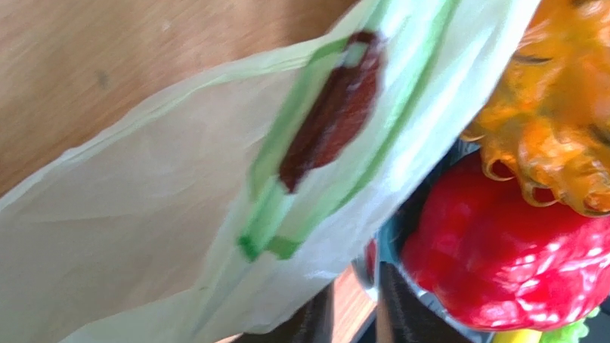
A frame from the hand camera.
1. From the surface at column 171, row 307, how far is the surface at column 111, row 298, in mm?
Just about 17 mm.
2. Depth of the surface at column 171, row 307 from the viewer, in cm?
Depth: 11.7 cm.
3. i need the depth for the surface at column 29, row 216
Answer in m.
Roughly 0.084 m.
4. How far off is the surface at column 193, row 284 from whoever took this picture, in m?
Depth: 0.120 m.
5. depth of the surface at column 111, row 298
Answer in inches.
4.1 in, roughly.
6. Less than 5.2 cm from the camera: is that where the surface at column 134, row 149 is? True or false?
False
